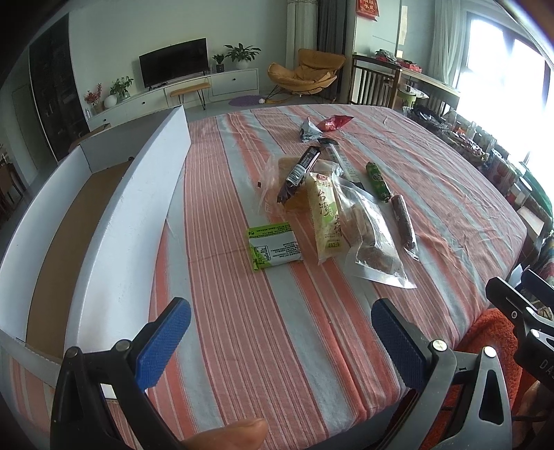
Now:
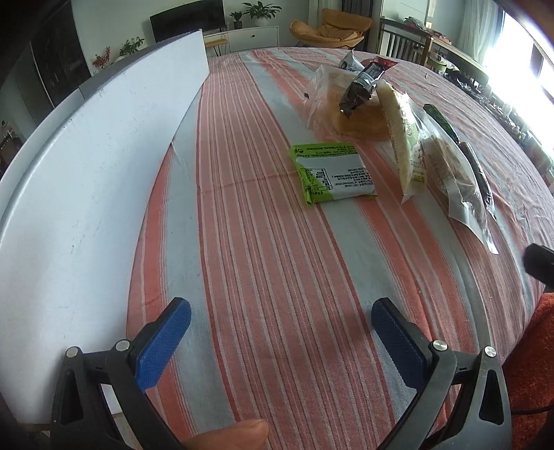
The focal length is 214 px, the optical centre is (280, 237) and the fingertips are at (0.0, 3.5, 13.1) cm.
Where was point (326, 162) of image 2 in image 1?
[269, 240]
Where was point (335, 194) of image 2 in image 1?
[273, 263]
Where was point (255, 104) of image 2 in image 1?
[225, 184]
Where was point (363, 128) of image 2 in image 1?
[302, 205]
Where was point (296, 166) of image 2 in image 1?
[249, 244]
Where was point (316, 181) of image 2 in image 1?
[261, 255]
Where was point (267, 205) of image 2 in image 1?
[231, 271]
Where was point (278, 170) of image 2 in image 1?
[239, 246]
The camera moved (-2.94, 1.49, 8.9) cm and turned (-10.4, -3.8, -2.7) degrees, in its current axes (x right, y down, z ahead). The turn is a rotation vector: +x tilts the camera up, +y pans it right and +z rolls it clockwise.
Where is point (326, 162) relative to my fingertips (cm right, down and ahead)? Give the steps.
In image 1: (269, 240)
Lens distortion: too large to triangulate
Depth by eye ≈ 14.6 cm
Right of the camera ≈ 3.4 cm
Down from the camera ≈ -5.4 cm
From the fingertips = (right, down, depth) - fingertips = (3.4, -5.4, 14.6) - (0.0, 3.5, 13.1) = (3.4, -8.9, 1.5) cm
Between the fingers? no
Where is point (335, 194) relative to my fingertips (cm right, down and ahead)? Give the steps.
In image 1: (273, 263)
Lens distortion: small
Corrected for the turn = (273, 263) rotated by (10.4, 3.8, 2.7) degrees = (287, 224)
Parallax in x = 287 - 335 = -48 px
Pixels from centre = 287 - 280 = 7 px
Depth = (focal length * move right - pixels from centre * move ahead) / parallax = (214 * (-2.94) - 7 * 8.9) / (-48) = (-629.16 - 62.3) / (-48) = -691.46 / (-48) = 14.4 cm
Right of the camera ≈ 3.9 cm
Down from the camera ≈ -3.0 cm
From the fingertips = (right, down, depth) - fingertips = (3.9, -3.0, 14.4) - (0.0, 3.5, 13.1) = (3.9, -6.5, 1.3) cm
Between the fingers? no
